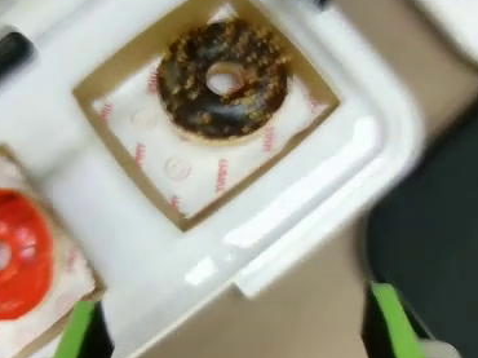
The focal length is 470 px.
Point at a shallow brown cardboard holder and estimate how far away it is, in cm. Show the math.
Position in the image: (199, 8)
Edges: (123, 167), (285, 35)
Apparent size = √((285 - 123)² + (167 - 35)²) = 209 px
Actual size ≈ 14.9 cm
Distance from the camera = focal length × actual size / apparent size = 470 × 14.9 / 209 = 33.5 cm
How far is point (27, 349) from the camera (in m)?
0.317
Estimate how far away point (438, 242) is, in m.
0.326
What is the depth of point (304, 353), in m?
0.318
